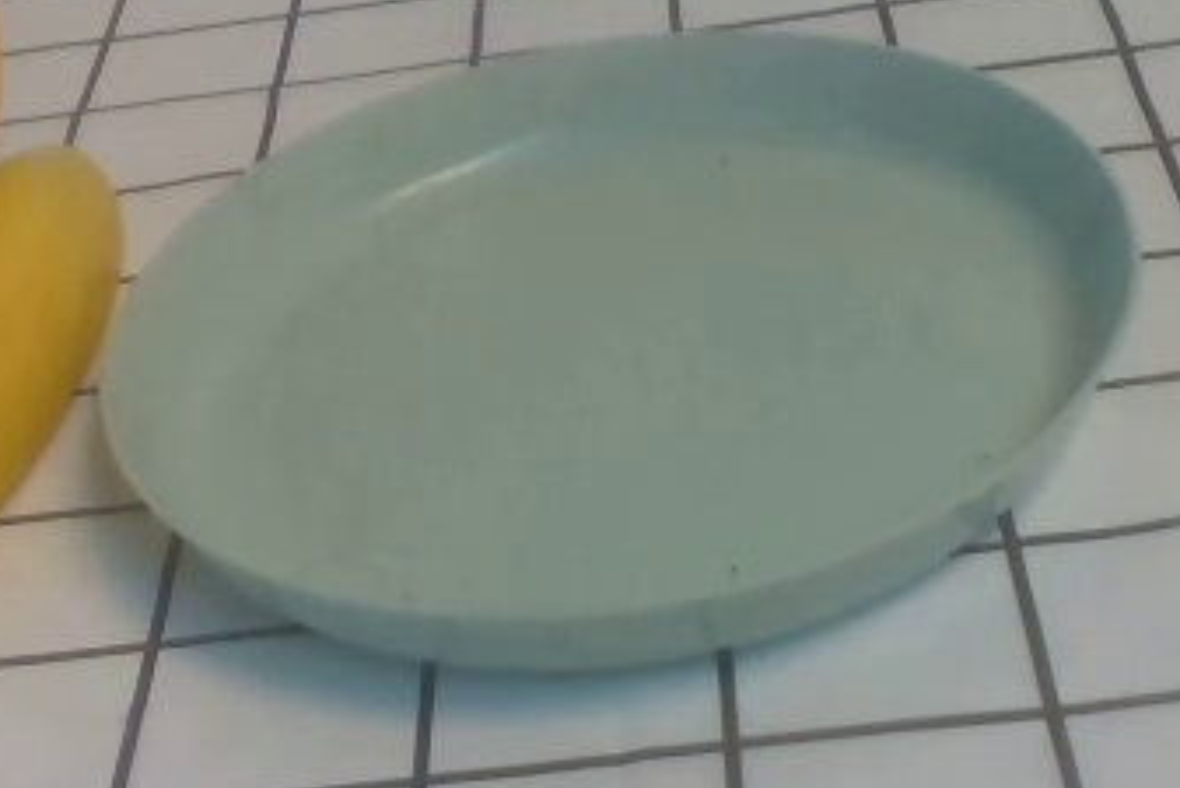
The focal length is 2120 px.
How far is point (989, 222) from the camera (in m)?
0.414
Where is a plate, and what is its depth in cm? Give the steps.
Location: (628, 351)
Edges: (111, 431), (1131, 274)
Apparent span = √((1131 - 111)² + (431 - 274)²) = 1032 px
Actual span ≈ 18.4 cm
Depth = focal length × actual span / apparent span = 2120 × 18.4 / 1032 = 37.8 cm
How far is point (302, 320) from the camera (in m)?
0.423
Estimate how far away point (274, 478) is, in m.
0.384
